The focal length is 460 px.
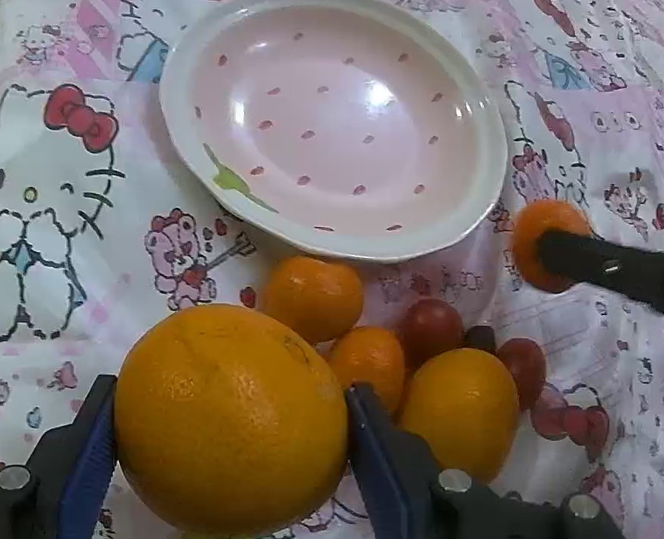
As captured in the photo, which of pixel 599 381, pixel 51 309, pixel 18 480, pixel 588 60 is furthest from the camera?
pixel 588 60

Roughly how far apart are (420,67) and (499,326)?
0.566 feet

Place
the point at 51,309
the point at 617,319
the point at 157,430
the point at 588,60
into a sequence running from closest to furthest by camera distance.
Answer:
the point at 157,430, the point at 51,309, the point at 617,319, the point at 588,60

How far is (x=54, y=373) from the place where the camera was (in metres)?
0.160

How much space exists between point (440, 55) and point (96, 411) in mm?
290

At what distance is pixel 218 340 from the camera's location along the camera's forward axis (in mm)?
97

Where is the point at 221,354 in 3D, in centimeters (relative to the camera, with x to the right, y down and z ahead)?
(-2.3, 1.8, 9.5)

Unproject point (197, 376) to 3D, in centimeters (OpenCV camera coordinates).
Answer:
(-2.7, 2.2, 9.1)

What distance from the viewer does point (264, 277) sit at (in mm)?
213

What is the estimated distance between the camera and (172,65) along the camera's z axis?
0.737ft

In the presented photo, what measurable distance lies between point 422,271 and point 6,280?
202 millimetres

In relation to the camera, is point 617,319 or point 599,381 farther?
point 617,319

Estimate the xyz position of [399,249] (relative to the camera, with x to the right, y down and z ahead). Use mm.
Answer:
(32, -9, 214)

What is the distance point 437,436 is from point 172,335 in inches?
4.51

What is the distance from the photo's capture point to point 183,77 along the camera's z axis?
228mm

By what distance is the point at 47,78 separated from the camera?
0.648 ft

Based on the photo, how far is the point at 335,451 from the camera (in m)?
0.098

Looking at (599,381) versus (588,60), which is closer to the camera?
(599,381)

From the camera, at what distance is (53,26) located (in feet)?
0.698

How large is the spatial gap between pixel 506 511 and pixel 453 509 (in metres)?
0.011

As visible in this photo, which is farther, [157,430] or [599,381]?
[599,381]

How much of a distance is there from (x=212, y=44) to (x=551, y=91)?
25.6cm

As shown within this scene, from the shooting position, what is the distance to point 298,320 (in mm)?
189
